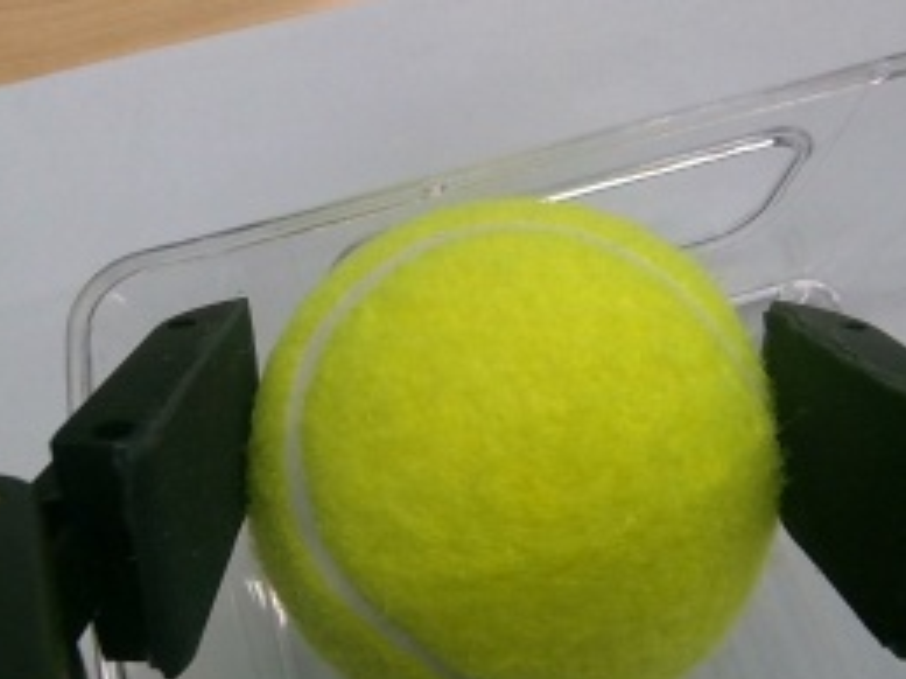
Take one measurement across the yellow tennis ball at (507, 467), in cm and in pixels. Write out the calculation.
Actual size ≈ 6.7 cm
Edges: (253, 467), (778, 467)
Size in pixels = 778 − 253 = 525 px
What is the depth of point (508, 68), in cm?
21.4
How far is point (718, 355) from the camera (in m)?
0.093
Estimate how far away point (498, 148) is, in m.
0.204
